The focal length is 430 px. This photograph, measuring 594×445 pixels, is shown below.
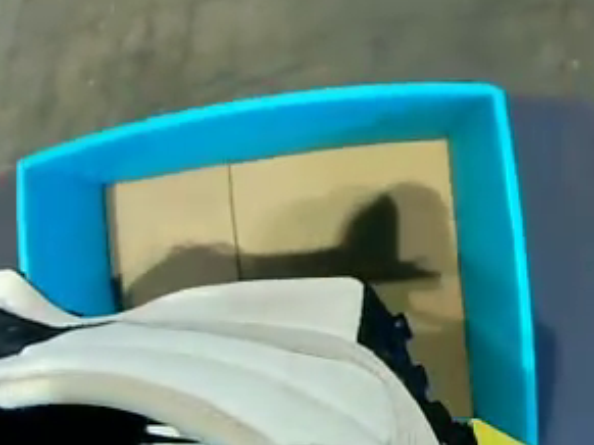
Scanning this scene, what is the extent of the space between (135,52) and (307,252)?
121.2 cm

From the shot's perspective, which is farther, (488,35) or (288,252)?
(488,35)

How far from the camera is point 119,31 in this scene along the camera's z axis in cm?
130.6

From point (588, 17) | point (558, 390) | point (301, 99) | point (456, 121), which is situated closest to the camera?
point (301, 99)

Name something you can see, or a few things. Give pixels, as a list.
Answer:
- white shoe (225, 397)

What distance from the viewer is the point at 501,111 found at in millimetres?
259

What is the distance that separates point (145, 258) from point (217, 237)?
81 millimetres

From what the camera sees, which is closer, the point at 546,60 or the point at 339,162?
the point at 339,162

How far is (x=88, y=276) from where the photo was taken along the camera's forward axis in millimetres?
383

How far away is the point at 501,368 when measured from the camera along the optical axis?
11.56 inches

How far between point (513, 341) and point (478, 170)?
0.134 metres

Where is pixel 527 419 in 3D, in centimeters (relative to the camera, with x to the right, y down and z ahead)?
(15.4, 13.9, 24.5)

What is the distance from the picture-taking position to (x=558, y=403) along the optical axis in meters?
0.371

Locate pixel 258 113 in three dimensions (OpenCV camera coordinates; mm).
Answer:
(-29, -72, 283)

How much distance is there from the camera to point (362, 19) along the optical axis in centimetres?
121.4

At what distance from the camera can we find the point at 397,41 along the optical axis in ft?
3.929

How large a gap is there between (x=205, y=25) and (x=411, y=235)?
1.167 meters

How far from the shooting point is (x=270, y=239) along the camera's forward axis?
0.407 metres
